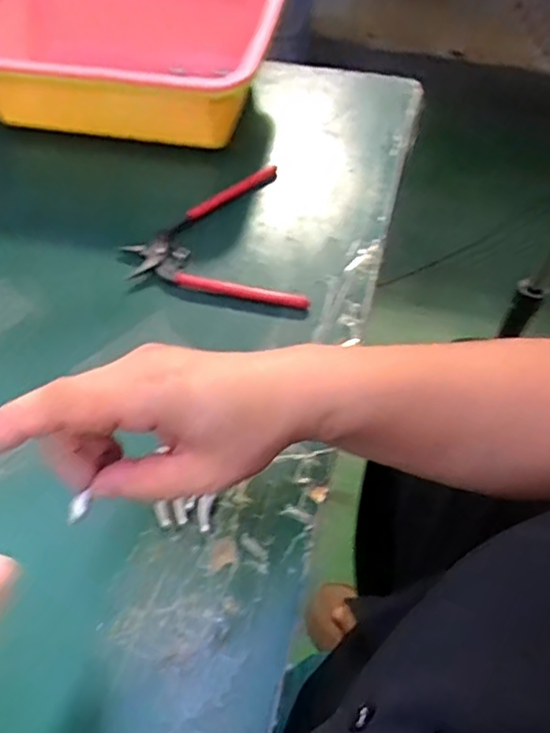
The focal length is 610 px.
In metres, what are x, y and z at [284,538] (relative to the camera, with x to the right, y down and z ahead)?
(0.005, 0.099, 0.344)

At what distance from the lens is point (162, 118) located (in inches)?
20.10

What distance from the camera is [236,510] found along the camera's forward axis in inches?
13.77

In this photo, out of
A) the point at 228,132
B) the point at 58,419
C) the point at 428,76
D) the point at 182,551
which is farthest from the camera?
the point at 428,76

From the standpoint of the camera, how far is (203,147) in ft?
1.775

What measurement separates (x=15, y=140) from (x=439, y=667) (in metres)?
0.534

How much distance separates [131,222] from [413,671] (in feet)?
1.274

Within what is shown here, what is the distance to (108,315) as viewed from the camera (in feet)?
1.444

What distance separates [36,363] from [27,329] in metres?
0.028

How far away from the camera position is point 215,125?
1.690 feet

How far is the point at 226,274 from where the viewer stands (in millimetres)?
467

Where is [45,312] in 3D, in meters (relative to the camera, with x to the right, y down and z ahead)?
(-0.166, -0.038, 0.436)

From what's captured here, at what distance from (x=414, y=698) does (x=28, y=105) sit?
1.746ft

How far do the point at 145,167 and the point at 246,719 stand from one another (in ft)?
1.441

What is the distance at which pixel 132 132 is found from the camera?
20.91 inches

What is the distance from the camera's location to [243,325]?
438 millimetres

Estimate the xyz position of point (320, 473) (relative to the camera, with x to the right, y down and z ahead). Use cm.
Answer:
(2.8, 6.6, 37.0)

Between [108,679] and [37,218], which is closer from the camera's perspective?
[108,679]

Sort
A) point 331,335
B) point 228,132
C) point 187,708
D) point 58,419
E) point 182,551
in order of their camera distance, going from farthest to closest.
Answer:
point 228,132, point 331,335, point 182,551, point 187,708, point 58,419

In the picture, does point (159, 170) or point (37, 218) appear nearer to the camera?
point (37, 218)

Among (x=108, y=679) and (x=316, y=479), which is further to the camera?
(x=316, y=479)

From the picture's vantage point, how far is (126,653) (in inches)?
12.02

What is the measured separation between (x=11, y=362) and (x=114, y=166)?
207 mm
